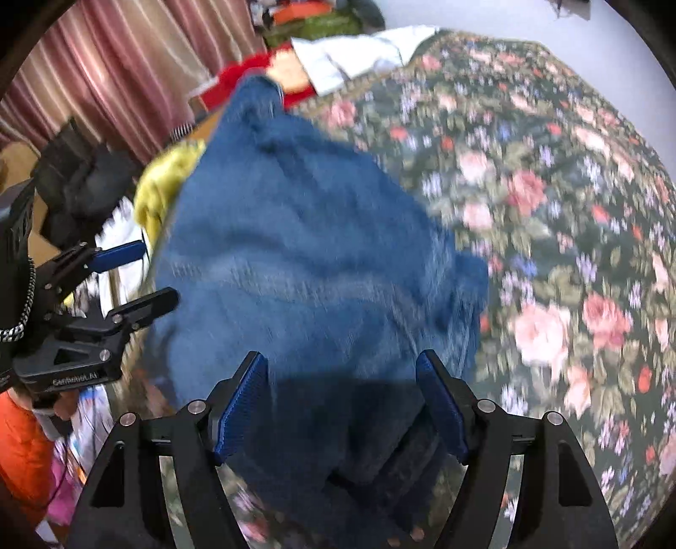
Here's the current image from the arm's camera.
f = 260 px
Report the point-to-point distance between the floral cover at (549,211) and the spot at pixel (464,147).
13.0 centimetres
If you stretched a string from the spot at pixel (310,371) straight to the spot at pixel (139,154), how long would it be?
167.5 centimetres
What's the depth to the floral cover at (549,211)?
18.9 centimetres
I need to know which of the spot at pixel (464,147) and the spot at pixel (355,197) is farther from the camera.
the spot at pixel (464,147)
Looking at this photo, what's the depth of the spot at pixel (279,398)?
11.8 centimetres
